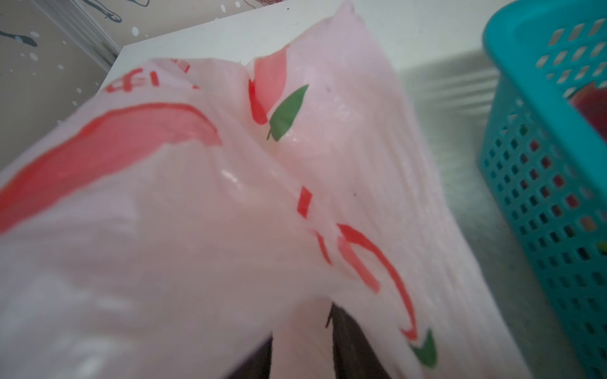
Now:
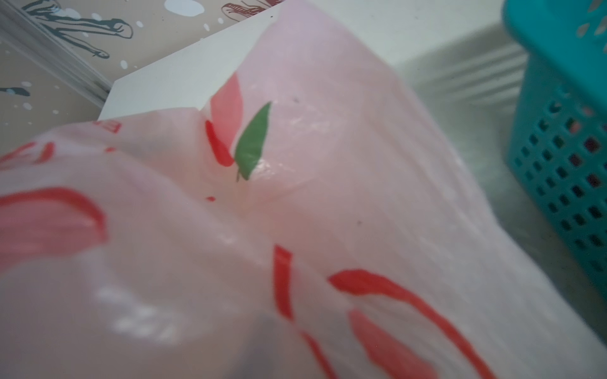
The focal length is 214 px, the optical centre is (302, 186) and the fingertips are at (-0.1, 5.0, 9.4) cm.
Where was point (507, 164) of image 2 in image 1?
[478, 166]
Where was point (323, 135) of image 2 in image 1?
[341, 123]
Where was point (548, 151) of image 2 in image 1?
[512, 161]
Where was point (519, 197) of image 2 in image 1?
[483, 193]
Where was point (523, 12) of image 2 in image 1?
[499, 43]
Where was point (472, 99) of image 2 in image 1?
[457, 109]
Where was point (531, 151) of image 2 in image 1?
[496, 156]
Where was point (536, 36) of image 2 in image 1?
[510, 65]
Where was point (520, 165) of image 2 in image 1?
[488, 165]
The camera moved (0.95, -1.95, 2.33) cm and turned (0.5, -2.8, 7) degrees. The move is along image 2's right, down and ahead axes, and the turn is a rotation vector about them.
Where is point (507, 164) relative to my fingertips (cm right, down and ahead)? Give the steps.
In image 1: (478, 166)
Lens distortion: small
Without the rotation = (478, 166) rotated by (-0.5, 2.8, -7) degrees = (492, 144)
Parallax in y = 144 − 164 = -20 px
Pixels from centre = 144 − 186 = -42 px
Depth = (focal length × move down − pixels from centre × move ahead) / parallax = (214 × (-1.95) − (-42) × 2.33) / (-20) = (-417.3 − (-97.86)) / (-20) = -319.44 / (-20) = 16.0 cm
Right of the camera ≈ 15.4 cm
Down from the camera ≈ -1.5 cm
From the fingertips = (right, down, depth) − fingertips = (15.4, -1.5, 16.0) − (-0.1, 5.0, 9.4) = (15.5, -6.5, 6.6) cm
Between the fingers? no
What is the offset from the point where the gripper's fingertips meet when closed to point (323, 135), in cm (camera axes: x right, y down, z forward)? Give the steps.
In image 1: (341, 123)
Lens distortion: small, but non-square pixels can throw off triangulation
Depth ≈ 15.5 cm
Right of the camera ≈ 1.5 cm
Down from the camera ≈ -3.4 cm
From the fingertips = (right, down, depth) − fingertips = (1.5, -3.4, 15.5) − (-0.1, 5.0, 9.4) = (1.6, -8.4, 6.1) cm
Between the fingers? no
